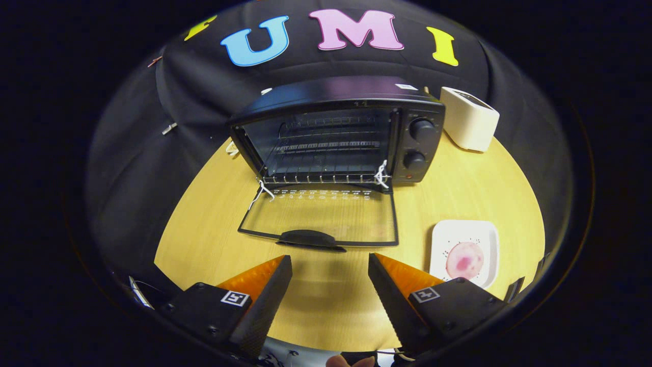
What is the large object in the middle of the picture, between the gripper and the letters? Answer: A toaster oven
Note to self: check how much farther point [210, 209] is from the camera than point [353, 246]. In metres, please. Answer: 0.138 metres.
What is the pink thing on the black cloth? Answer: A letter M
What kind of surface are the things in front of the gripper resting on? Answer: They are resting on a light brown wooden table.
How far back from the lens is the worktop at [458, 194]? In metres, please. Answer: 0.269 metres.
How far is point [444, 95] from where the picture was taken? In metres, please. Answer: 0.351 metres.
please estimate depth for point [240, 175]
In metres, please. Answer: 0.434 metres.
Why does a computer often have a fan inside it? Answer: The fan blows air over the parts to keep them from getting too hot.
